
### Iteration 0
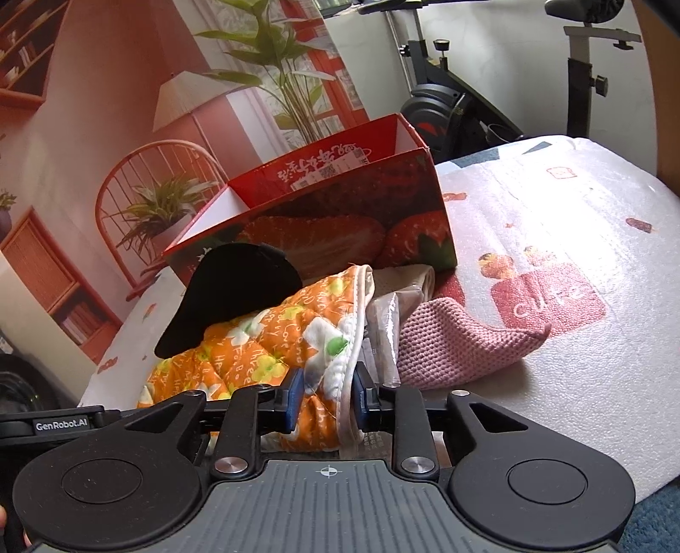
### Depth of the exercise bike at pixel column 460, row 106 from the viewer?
Estimated at 81.9 cm.


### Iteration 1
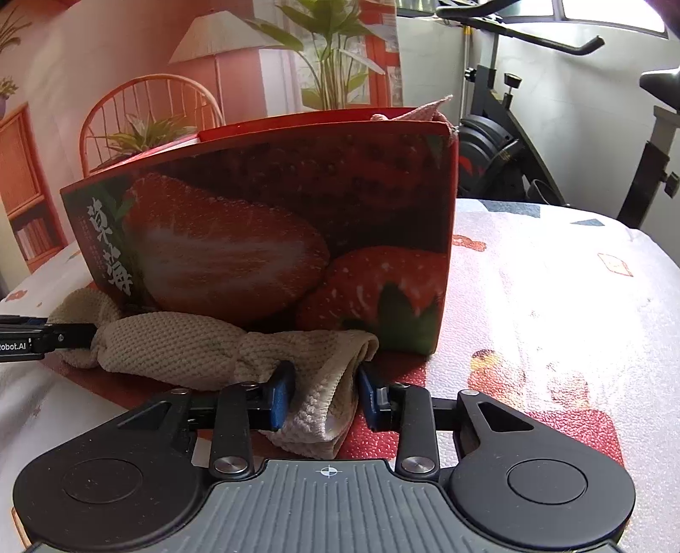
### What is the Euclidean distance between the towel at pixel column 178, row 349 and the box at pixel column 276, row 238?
About 7.9 cm.

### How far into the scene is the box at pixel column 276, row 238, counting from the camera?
I'd estimate 16.2 cm.

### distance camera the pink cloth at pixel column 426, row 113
The pink cloth at pixel column 426, row 113 sits about 20.0 cm away.

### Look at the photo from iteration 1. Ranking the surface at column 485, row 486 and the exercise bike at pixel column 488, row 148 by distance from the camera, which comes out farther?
The exercise bike at pixel column 488, row 148 sits farther back.

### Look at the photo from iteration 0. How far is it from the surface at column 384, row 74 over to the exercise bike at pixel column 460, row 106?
55.8 cm

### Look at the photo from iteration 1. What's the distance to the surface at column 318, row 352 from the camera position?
14.0 cm or so.

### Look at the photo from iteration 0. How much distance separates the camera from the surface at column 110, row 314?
The camera is 85.0 cm from the surface at column 110, row 314.

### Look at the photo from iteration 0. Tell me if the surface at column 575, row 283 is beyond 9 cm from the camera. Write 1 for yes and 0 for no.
1

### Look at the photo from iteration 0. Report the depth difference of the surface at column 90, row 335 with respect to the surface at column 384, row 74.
About -33.3 cm.

